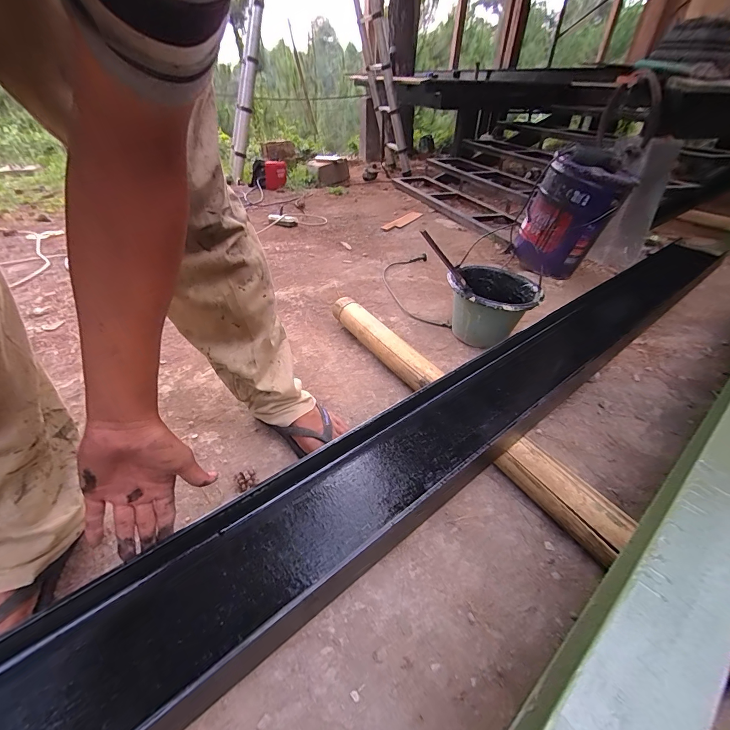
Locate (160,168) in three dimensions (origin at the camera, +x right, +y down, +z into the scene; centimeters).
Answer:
(-16.0, -15.4, 28.6)

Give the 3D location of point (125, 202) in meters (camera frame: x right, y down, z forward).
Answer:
(-0.188, -0.127, 0.286)

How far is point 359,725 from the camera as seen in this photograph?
39.4 centimetres

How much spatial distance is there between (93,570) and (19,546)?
0.105m

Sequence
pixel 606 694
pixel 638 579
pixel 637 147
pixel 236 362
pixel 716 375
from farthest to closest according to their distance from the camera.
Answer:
1. pixel 637 147
2. pixel 716 375
3. pixel 236 362
4. pixel 638 579
5. pixel 606 694

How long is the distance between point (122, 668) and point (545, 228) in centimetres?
149.9

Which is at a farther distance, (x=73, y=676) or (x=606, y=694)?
(x=73, y=676)

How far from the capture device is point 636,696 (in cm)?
27.2

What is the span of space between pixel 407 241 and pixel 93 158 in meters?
1.603

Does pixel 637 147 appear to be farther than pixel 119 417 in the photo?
Yes

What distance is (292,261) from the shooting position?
1.452m

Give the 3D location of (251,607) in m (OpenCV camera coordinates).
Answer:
(-0.124, 0.266, 0.400)

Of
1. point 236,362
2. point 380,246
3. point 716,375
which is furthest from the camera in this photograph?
point 380,246

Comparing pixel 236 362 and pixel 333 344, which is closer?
pixel 236 362

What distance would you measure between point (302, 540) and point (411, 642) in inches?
7.36

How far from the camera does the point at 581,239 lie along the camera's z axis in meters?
1.283

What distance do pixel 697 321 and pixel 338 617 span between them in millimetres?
1525

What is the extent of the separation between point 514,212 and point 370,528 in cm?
205.7

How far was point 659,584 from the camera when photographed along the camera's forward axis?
33.7cm

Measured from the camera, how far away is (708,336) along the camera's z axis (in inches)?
48.14

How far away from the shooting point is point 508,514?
615mm

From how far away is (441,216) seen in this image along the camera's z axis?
207.6 centimetres

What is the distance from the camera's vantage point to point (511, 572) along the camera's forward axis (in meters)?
0.538
